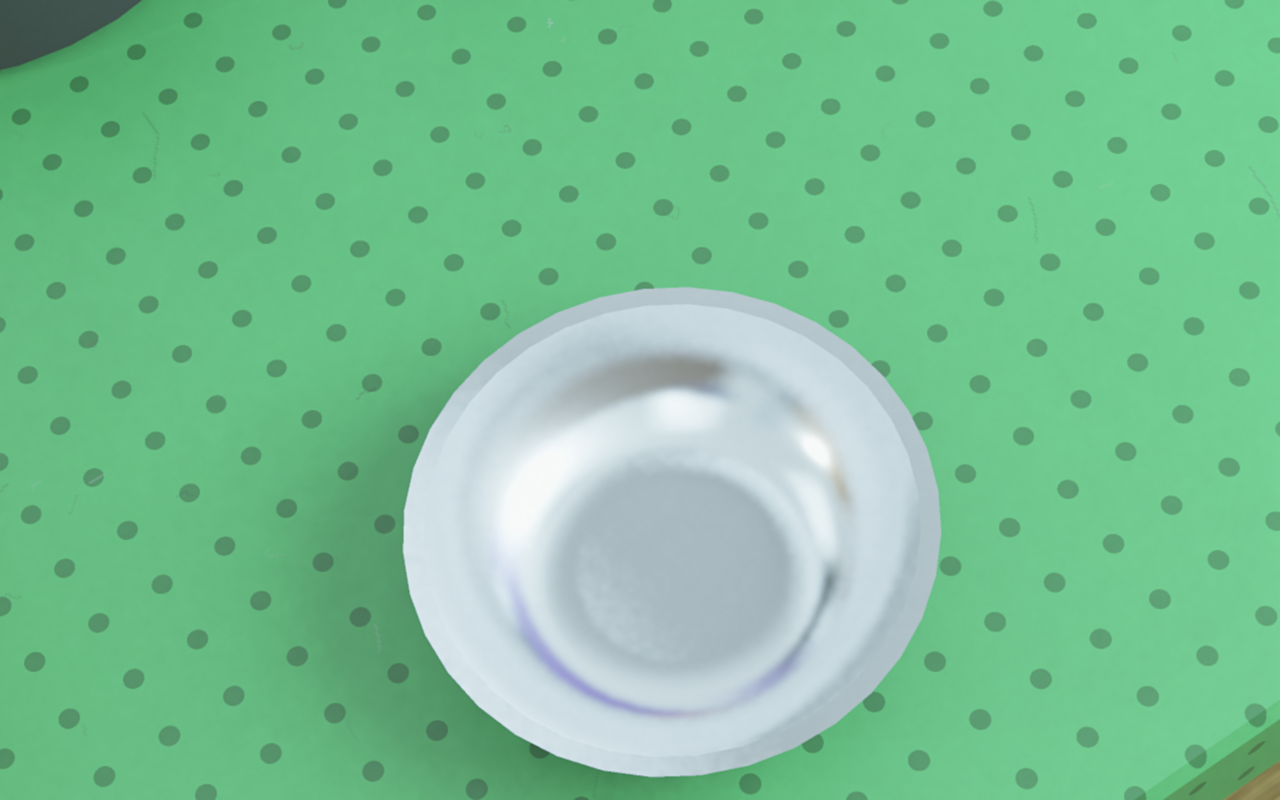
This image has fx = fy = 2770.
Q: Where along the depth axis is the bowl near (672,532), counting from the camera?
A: ~0.431 m
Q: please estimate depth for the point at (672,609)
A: ~0.425 m
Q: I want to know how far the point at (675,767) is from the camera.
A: ~0.394 m
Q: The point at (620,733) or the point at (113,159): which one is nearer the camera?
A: The point at (620,733)
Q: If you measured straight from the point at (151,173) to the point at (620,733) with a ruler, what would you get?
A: ~0.134 m
